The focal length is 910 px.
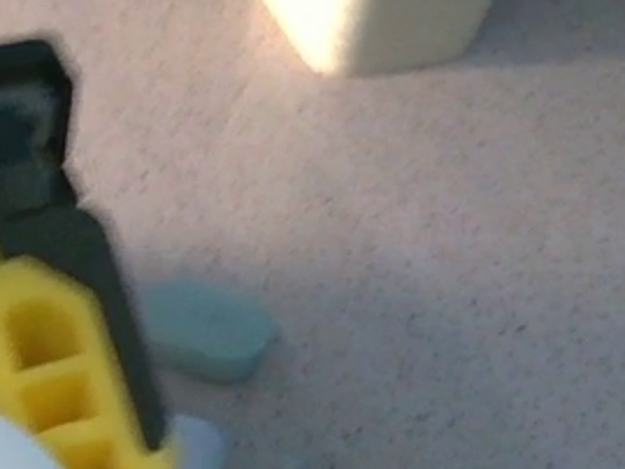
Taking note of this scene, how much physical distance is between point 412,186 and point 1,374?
435mm

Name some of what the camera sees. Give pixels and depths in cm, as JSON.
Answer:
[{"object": "speckled beige table", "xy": [540, 316], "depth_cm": 49.7}]

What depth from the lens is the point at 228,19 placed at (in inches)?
24.32

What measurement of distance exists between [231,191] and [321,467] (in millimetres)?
173

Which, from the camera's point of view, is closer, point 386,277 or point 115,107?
point 386,277

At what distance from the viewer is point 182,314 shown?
416 millimetres

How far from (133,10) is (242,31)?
0.072 meters

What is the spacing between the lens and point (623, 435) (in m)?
0.456

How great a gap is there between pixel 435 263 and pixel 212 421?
0.534ft

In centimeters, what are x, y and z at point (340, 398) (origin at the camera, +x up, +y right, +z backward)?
(-7.8, 1.3, -43.4)

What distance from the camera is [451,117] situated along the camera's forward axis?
59.4cm

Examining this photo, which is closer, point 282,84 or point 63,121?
point 63,121

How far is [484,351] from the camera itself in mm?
472

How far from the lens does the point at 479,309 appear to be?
0.491 m

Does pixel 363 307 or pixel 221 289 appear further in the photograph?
pixel 363 307

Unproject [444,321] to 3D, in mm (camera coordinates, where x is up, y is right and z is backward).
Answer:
(-45, 67, -480)

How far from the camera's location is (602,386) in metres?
0.474

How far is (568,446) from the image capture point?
44.4cm
